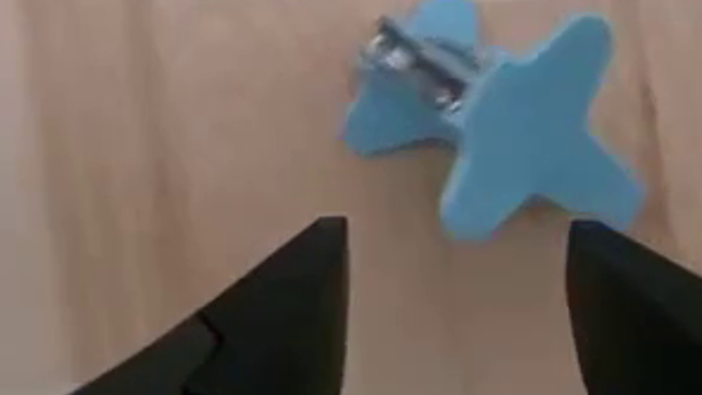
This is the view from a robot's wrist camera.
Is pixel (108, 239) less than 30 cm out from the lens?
yep
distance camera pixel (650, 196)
15.1 cm
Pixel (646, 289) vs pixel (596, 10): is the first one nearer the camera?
yep
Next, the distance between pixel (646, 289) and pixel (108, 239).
10.5 cm
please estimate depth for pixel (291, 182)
15.1 cm
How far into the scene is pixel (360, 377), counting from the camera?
15.4 cm
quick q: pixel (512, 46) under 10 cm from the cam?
nope
